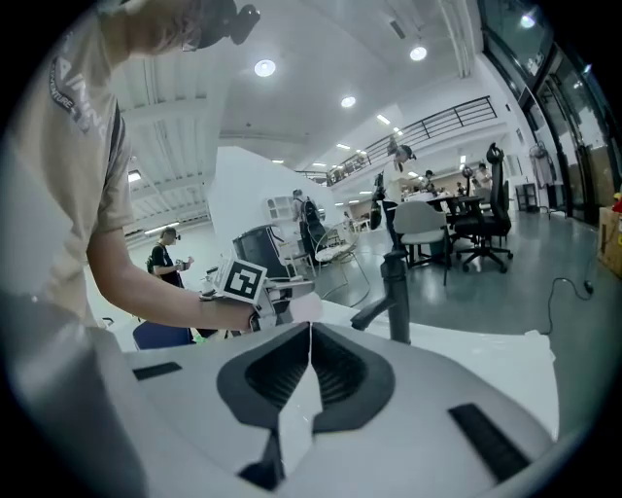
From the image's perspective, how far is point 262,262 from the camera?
2356 millimetres

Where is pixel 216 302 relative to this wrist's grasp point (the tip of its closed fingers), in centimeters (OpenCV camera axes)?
(-16.3, 4.2, 11.4)

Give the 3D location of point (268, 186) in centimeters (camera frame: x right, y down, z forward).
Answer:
(-115.5, -161.6, 353.2)

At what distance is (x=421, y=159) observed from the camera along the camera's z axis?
3916 millimetres

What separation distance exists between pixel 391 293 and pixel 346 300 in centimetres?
130.8

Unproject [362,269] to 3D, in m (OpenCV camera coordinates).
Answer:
(0.735, 0.315, 2.090)

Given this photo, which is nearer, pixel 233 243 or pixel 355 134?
pixel 233 243

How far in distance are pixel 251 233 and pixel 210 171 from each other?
4.710 feet

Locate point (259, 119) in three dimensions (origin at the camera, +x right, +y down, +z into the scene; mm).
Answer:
(-1953, -4744, 4143)

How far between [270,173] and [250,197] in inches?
39.41

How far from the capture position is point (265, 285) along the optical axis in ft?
0.835

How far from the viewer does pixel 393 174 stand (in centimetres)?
163.2

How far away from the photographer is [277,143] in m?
5.721

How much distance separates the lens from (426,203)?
0.927 m

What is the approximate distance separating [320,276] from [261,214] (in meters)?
2.052

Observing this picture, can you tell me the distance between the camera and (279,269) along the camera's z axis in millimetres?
2491

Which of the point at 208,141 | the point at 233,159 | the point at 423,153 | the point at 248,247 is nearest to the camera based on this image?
the point at 208,141

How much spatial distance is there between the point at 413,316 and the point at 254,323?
1.103 metres

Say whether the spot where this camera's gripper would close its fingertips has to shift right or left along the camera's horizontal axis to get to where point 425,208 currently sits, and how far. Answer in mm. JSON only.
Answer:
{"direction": "right", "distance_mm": 870}

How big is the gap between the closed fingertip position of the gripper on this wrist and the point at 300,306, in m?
0.221

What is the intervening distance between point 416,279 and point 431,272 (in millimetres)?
213

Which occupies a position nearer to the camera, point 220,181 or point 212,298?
point 212,298

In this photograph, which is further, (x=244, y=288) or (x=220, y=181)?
(x=220, y=181)

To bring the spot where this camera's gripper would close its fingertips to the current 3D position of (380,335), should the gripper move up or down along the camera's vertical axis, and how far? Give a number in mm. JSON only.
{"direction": "down", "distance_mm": 144}

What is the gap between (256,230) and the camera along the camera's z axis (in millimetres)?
2300

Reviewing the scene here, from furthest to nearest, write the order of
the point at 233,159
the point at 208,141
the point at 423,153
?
1. the point at 423,153
2. the point at 233,159
3. the point at 208,141

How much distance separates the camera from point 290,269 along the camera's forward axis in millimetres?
2606
